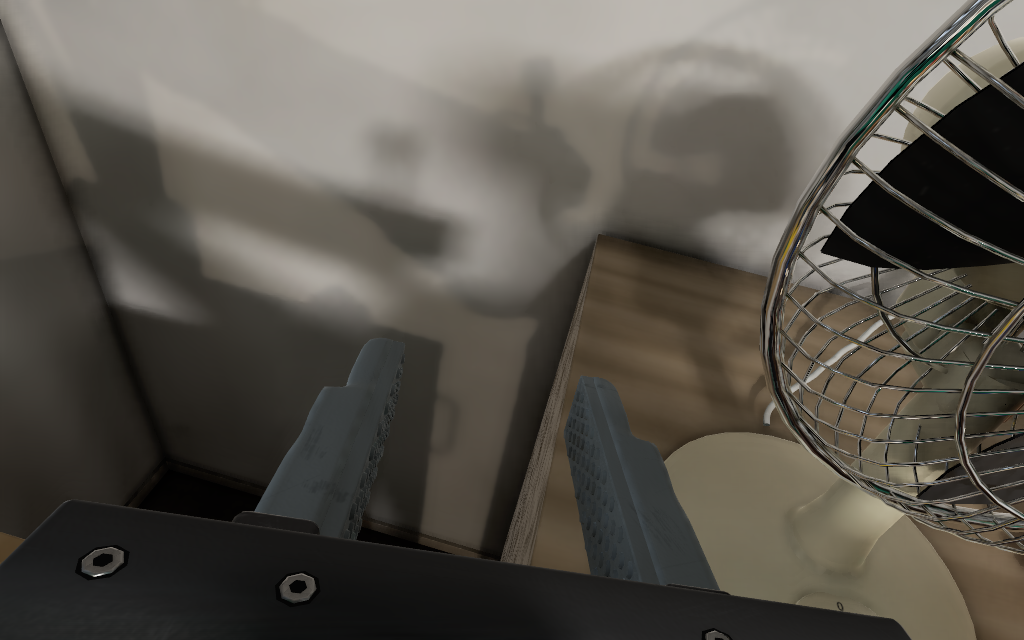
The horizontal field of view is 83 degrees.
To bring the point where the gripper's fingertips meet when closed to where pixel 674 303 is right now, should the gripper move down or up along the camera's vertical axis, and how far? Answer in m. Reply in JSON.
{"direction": "up", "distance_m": 0.036}

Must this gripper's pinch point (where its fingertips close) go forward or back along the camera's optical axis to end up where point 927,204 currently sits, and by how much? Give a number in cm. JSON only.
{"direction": "forward", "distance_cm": 2.3}

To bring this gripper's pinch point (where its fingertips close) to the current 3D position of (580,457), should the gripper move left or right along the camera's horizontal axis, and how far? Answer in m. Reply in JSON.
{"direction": "right", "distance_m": 0.024}

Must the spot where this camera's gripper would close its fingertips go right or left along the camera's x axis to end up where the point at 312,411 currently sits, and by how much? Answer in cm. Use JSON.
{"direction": "left", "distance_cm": 3.4}

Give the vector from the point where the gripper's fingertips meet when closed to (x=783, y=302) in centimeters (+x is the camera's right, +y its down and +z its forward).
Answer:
(10.2, -2.6, 4.1)

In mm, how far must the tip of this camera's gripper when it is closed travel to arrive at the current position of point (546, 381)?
682

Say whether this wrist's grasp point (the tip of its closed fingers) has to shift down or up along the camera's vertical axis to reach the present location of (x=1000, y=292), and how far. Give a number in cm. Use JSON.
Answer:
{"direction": "up", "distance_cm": 3.1}

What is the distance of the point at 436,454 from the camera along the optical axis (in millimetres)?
1005

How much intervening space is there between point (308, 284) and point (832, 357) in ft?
2.151

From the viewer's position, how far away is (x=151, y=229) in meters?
0.824

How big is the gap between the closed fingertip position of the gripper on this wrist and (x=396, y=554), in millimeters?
92

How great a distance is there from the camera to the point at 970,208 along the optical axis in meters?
0.184

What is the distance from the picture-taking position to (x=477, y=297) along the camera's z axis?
2.532 feet

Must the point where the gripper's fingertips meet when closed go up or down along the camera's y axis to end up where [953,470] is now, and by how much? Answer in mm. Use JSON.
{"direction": "down", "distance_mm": 39}

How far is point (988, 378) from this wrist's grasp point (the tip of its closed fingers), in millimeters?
227

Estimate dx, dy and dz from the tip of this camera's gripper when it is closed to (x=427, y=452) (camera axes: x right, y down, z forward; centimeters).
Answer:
(-13.9, 21.0, 84.3)

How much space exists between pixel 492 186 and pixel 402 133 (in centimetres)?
11.6

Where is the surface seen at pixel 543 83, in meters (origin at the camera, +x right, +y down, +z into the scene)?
(0.032, -0.238, 0.584)

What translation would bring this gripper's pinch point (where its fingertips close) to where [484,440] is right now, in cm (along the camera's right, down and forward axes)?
(-3.8, 17.8, 78.9)

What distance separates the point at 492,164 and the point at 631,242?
7.13 inches
